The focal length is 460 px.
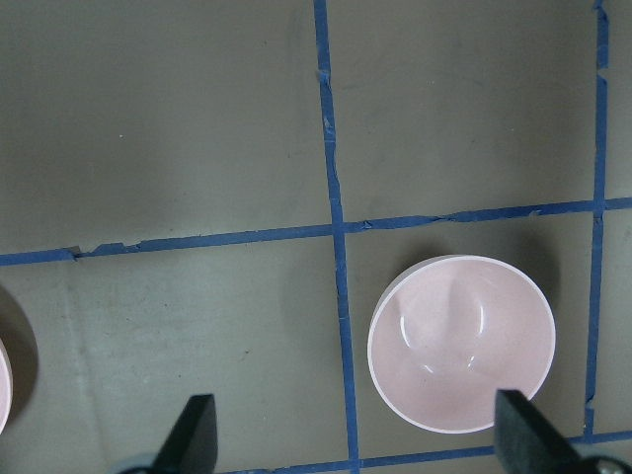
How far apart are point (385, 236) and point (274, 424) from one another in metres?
0.21

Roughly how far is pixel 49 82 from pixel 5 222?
12.6 cm

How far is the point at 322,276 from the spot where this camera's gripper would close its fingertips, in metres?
0.25

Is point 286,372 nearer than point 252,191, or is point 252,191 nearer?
point 252,191

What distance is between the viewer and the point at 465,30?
14.60 inches

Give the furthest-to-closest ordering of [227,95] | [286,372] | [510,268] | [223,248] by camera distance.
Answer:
[286,372] > [223,248] > [227,95] > [510,268]

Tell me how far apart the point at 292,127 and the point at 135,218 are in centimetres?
15.6

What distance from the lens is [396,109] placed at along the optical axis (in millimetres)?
381

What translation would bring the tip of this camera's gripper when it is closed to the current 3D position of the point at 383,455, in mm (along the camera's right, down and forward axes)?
(50, 158, 287)

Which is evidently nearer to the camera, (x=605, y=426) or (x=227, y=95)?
(x=227, y=95)

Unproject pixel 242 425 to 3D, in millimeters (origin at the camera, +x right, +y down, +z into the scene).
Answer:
(-76, 182, 434)

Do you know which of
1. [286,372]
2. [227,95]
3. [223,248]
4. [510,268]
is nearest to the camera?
[510,268]

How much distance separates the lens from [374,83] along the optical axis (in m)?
0.38

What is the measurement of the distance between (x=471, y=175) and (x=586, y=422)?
276 millimetres

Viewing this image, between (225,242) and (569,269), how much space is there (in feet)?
1.02

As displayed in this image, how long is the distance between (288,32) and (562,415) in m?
0.44

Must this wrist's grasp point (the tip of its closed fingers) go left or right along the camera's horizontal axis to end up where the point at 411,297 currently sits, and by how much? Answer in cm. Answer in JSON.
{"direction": "right", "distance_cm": 7.0}

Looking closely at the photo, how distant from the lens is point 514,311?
0.38 m

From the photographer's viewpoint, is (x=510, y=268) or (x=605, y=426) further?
(x=605, y=426)

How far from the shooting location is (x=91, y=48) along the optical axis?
0.36 metres

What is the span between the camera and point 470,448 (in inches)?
17.73

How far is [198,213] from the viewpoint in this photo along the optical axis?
39.3 cm

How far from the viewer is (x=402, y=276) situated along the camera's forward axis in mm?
359

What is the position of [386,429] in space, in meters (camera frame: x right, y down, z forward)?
(0.063, 0.189, 0.442)

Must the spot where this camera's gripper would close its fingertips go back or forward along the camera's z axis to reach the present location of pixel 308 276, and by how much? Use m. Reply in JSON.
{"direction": "forward", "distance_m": 0.248}

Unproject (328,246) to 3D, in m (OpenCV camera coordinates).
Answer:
(0.006, 0.011, 0.403)

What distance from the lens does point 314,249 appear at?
1.322ft
